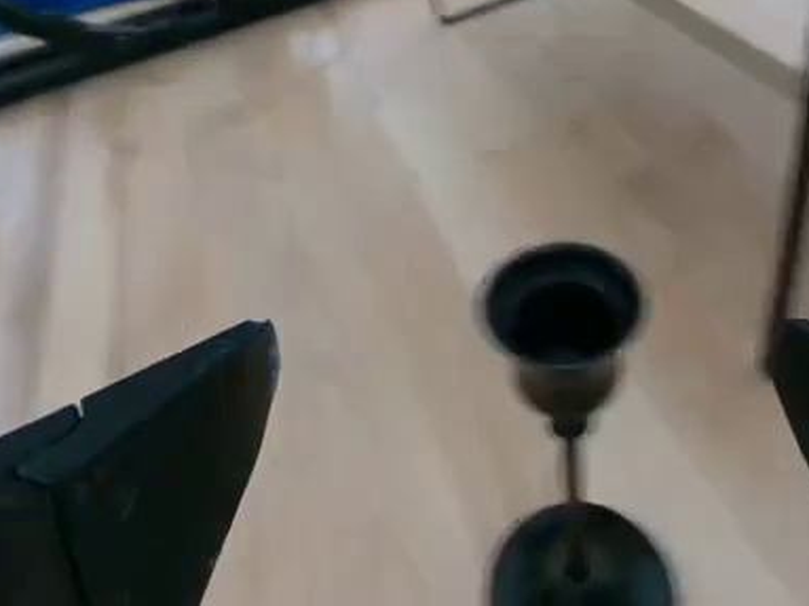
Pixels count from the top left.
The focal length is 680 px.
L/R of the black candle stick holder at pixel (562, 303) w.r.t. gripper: right
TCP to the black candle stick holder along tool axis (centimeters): 3
